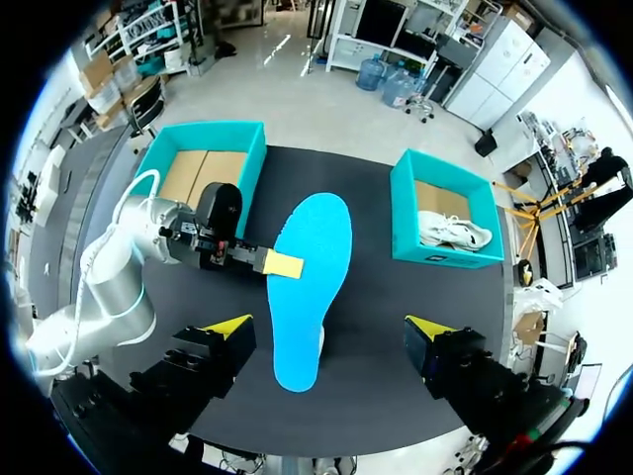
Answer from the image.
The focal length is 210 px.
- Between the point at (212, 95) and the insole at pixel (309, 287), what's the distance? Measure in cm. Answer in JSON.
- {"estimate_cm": 256.5}
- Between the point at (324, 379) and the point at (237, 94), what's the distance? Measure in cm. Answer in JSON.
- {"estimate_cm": 249.7}
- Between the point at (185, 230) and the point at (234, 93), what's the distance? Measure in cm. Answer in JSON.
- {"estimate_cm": 233.0}
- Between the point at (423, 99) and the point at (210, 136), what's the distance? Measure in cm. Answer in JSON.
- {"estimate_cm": 239.4}
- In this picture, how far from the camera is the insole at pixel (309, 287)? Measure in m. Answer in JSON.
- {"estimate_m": 0.226}
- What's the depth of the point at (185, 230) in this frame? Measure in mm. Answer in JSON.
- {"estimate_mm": 214}
